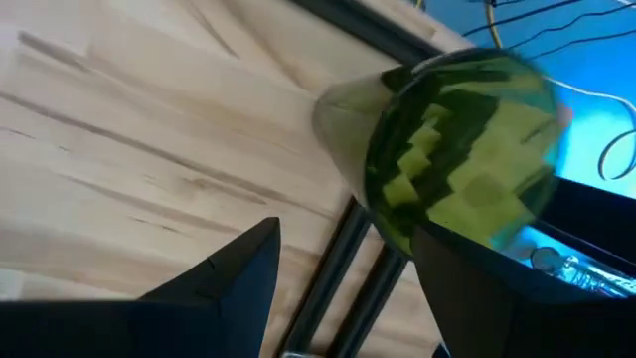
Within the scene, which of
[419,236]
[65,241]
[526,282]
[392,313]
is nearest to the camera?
[526,282]

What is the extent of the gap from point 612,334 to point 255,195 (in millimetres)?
267

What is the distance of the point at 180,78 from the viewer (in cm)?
25.4

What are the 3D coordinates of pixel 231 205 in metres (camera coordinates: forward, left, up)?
(0.288, 0.078, -0.022)

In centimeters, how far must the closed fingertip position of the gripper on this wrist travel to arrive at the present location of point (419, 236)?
2.3

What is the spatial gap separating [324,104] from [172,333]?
24.9 cm

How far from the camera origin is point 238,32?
25.7cm

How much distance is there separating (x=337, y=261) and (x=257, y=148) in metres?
0.134

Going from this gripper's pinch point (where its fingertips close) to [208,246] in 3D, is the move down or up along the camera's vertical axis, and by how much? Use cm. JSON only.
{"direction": "down", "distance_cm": 4.1}

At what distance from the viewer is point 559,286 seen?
0.063 m

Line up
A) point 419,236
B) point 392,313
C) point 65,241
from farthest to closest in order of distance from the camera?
point 392,313
point 65,241
point 419,236

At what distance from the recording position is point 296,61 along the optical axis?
0.273 metres

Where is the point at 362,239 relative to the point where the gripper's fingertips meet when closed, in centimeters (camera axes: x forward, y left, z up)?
(21.0, -3.3, -4.0)

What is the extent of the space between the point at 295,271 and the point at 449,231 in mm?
247

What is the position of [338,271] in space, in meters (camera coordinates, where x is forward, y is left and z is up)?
(0.322, -0.020, -0.091)

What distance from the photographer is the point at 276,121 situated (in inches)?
11.07

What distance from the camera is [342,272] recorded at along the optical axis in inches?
12.66

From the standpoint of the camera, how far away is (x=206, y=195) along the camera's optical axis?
0.281 meters

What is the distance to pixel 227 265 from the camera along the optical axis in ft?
0.232

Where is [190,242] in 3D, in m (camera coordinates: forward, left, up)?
(0.286, 0.114, -0.055)

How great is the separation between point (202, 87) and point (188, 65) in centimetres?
1.9

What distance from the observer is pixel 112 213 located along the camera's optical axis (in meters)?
0.263

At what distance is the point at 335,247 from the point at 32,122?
264 mm

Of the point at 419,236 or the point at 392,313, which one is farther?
the point at 392,313

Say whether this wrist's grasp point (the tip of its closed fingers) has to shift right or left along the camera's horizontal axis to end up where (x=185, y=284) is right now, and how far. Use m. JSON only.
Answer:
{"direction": "left", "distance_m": 0.036}

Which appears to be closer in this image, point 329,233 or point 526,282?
point 526,282

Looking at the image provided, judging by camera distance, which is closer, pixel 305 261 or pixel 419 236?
pixel 419 236
